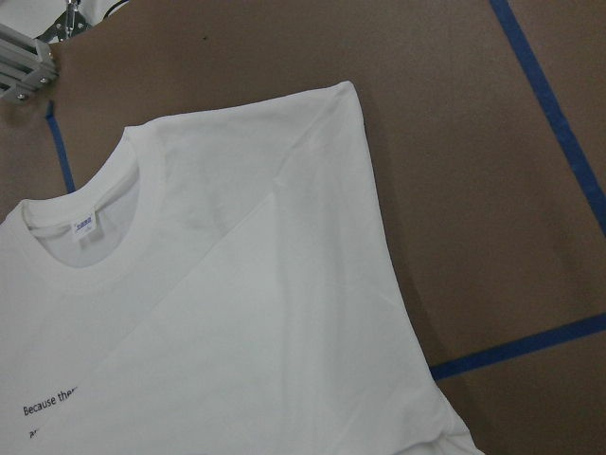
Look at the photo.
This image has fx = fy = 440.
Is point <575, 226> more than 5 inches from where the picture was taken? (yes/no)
Yes.
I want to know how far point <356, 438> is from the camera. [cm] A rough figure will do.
31 centimetres.
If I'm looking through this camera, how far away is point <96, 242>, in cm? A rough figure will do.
41 centimetres.
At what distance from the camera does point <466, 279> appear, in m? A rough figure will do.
0.30 metres.
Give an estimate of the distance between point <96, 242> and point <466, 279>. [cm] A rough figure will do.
33 centimetres.
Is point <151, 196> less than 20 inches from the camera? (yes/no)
Yes.
